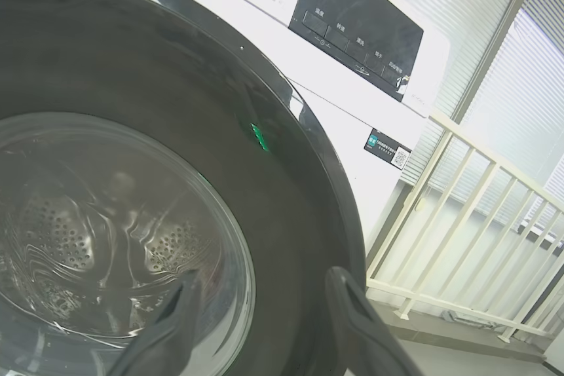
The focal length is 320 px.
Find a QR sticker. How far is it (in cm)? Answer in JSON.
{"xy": [402, 155], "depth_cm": 38.5}
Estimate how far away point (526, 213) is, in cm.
155.9
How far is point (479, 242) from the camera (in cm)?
160.5
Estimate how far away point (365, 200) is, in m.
0.398
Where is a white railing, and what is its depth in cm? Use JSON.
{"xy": [495, 293], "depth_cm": 178.9}
